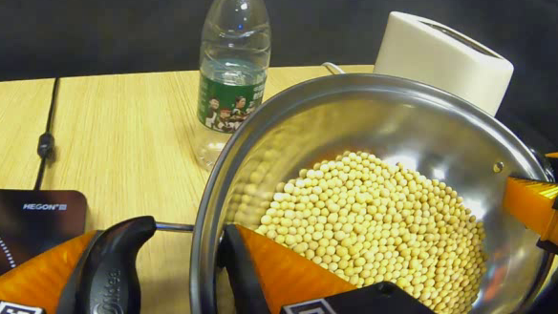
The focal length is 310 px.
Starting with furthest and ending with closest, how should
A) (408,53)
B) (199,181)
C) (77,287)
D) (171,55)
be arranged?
(171,55)
(408,53)
(199,181)
(77,287)

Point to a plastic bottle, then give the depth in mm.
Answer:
(233, 65), 238 mm

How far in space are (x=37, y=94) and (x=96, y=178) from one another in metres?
0.239

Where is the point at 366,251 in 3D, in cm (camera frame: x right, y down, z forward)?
(6.5, 7.3, 19.5)

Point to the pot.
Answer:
(408, 121)

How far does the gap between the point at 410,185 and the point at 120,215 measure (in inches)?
10.02

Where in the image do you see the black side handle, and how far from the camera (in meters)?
(118,299), 0.084 meters

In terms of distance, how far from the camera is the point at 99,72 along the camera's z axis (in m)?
0.519

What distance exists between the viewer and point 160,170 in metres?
0.313

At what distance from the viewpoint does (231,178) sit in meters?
0.143

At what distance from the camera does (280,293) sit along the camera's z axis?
0.318ft

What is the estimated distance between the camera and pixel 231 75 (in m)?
0.244

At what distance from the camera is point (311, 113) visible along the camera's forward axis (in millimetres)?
202

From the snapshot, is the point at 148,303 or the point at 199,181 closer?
the point at 148,303

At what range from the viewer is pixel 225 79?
0.809 ft

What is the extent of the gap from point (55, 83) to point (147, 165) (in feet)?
0.896

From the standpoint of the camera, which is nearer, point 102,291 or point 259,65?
point 102,291

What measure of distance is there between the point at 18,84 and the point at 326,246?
0.527 metres

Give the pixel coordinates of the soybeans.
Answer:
(379, 226)

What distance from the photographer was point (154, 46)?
0.531 metres

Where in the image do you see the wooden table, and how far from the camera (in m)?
[120,121], 0.358 m

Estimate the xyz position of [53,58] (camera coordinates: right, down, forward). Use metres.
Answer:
(-0.429, -0.209, 0.440)
